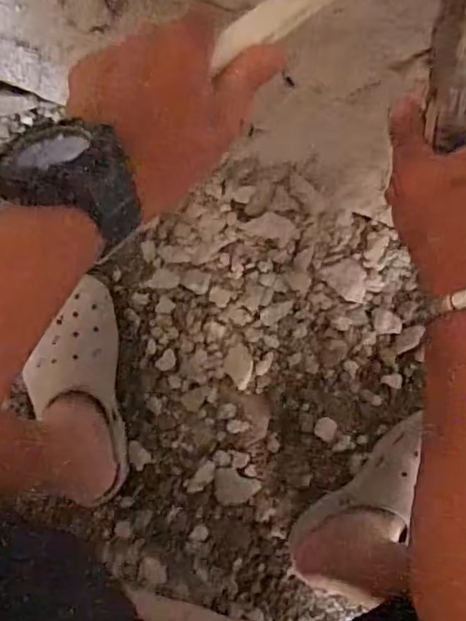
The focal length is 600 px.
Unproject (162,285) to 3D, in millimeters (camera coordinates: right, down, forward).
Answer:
(-76, -25, 645)

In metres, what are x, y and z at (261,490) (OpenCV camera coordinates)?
(0.033, 0.209, 0.671)

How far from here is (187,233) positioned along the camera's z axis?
63.3cm

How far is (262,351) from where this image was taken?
65.1 cm

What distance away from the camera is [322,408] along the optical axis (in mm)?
673

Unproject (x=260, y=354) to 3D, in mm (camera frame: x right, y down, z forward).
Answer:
(30, 50, 651)

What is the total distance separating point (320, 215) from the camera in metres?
0.624

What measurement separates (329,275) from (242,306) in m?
0.098

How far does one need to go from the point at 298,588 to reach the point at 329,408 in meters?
0.221

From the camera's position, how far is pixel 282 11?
1.109ft

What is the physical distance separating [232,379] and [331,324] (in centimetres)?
12.7

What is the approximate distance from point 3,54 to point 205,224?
0.245 m

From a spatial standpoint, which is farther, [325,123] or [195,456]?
[195,456]

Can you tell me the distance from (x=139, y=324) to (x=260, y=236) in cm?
16.1

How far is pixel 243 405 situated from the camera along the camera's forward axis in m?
0.655

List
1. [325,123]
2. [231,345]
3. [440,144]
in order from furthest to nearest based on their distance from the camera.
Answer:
[231,345] → [325,123] → [440,144]

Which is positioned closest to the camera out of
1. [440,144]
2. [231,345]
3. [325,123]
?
[440,144]

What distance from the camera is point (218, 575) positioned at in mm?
664

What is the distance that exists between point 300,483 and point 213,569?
140 mm

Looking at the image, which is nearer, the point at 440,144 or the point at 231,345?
the point at 440,144

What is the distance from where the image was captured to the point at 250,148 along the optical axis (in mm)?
604

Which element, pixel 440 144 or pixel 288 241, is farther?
pixel 288 241

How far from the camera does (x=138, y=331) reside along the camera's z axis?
0.652 meters
